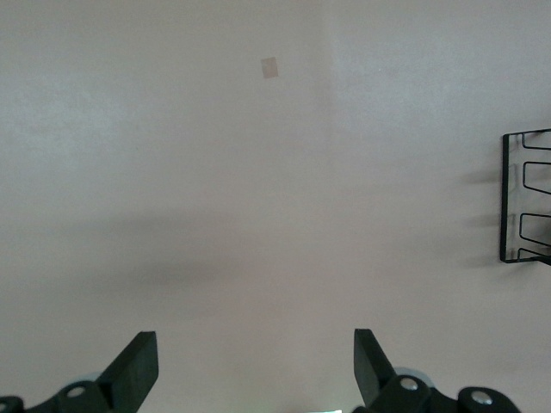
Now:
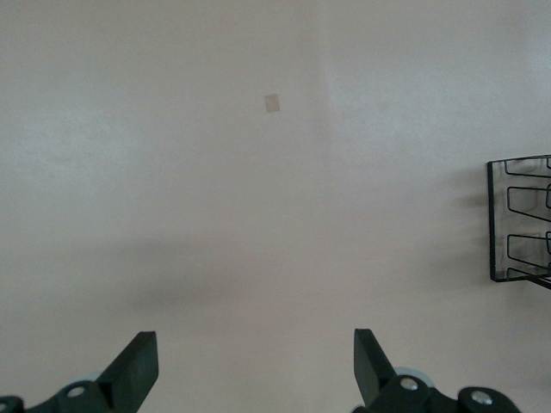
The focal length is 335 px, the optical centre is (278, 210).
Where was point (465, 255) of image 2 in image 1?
[474, 235]
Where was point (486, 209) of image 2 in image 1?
[500, 186]
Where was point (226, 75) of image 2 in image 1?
[219, 35]
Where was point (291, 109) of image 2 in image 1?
[291, 74]
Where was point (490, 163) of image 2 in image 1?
[506, 136]
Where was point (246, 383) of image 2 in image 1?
[243, 365]
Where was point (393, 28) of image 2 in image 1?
out of view
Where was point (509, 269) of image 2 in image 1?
[520, 250]
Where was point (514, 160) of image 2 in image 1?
[533, 132]
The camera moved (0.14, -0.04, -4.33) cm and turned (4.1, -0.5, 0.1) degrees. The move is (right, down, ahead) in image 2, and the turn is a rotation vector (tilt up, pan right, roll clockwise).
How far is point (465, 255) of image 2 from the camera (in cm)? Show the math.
Match in image 1: (474, 235)
Lens distortion: small
With the camera's turn undone = (474, 235) rotated by (-4.1, 0.5, -0.1) degrees = (480, 259)
Parallax in x = 480 - 465 = 15 px
Pixels from centre = 480 - 278 = 202 px
Depth = (focal length · move right - pixels from centre · move ahead) / parallax = (335 · 0.14 - 202 · (-4.33)) / 15 = (46.9 - (-874.66)) / 15 = 921.56 / 15 = 61.4 cm
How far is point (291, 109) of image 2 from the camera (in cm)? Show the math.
Match in image 1: (291, 74)
Lens distortion: small
With the camera's turn undone = (291, 74) rotated by (-4.1, 0.5, -0.1) degrees = (293, 101)
Parallax in y = 101 - 109 = -8 px, too small to triangulate
Depth by eye ≈ 58.8 cm
